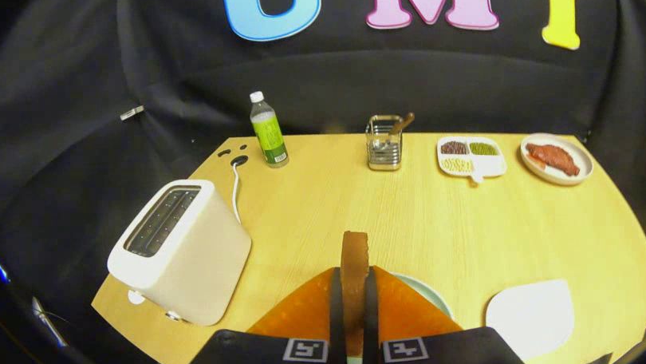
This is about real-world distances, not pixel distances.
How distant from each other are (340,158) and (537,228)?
48.3 centimetres

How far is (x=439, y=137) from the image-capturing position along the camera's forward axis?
2.050 feet

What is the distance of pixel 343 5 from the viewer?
0.514 metres

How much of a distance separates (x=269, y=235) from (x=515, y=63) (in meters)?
0.780

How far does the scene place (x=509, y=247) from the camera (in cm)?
33.7

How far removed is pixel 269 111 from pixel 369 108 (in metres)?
0.294

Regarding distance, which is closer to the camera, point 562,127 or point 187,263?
point 187,263

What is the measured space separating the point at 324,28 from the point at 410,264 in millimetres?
654

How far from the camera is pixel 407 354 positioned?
0.064 metres

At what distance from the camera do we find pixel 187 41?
66.6 centimetres

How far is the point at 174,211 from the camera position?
329 millimetres

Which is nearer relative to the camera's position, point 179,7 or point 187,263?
point 187,263

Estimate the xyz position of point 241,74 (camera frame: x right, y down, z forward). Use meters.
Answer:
(-0.267, -0.376, 0.729)

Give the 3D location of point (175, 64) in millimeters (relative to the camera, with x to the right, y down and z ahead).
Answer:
(-549, -463, 740)

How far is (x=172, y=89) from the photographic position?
82.5 cm

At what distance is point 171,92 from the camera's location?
2.731ft

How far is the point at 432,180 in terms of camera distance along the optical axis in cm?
51.3

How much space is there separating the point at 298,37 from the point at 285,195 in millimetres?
481

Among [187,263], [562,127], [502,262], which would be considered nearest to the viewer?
[187,263]

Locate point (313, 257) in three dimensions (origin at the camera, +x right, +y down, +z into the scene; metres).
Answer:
(-0.019, 0.144, 0.421)

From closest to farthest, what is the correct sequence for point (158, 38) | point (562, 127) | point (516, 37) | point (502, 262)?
1. point (502, 262)
2. point (516, 37)
3. point (562, 127)
4. point (158, 38)

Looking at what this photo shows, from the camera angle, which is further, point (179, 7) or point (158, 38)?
point (158, 38)

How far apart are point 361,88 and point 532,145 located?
1.624ft
